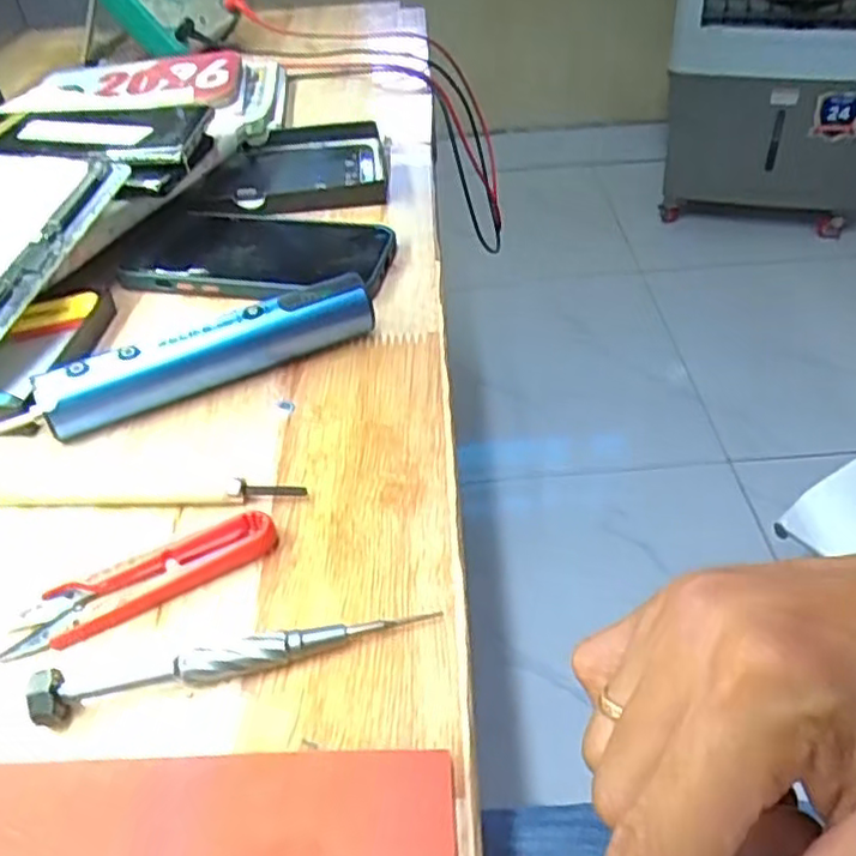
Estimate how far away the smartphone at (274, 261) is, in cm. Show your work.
Edges: (129, 253), (389, 268)
True size parallel to the image plane ≈ 14.8 cm
Size in pixels = √((389 − 129)² + (268 − 253)²) = 260 px
Focal length ≈ 790 px
Distance = focal length × true size / size in pixels = 790 × 14.8 / 260 = 45.0 cm
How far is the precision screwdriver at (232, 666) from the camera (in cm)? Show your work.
Edges: (28, 716), (444, 613)
True size parallel to the image plane ≈ 13.6 cm
Size in pixels = √((444 − 28)² + (716 − 613)²) = 429 px
Distance = focal length × true size / size in pixels = 790 × 13.6 / 429 = 25.0 cm
